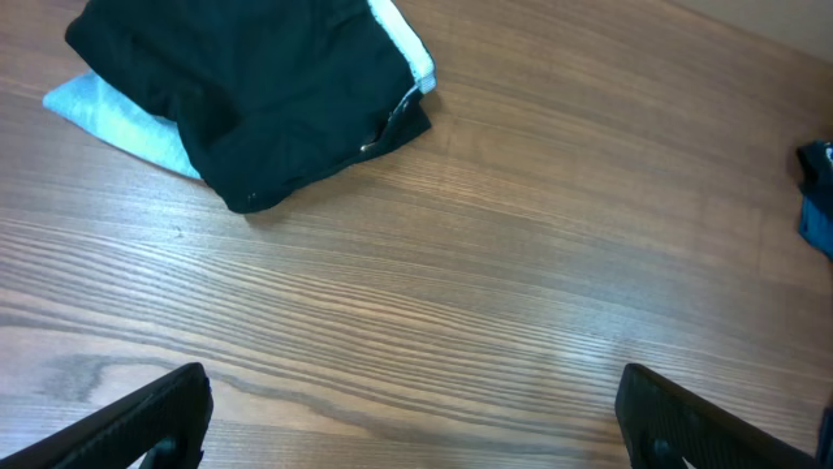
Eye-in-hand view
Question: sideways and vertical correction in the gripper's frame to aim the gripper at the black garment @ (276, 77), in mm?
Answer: left by 132 millimetres and up by 32 millimetres

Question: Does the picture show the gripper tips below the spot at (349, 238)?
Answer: yes

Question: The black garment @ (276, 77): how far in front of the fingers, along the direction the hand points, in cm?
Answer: 34.9 centimetres

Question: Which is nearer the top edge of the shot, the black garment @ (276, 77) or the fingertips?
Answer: the black garment @ (276, 77)

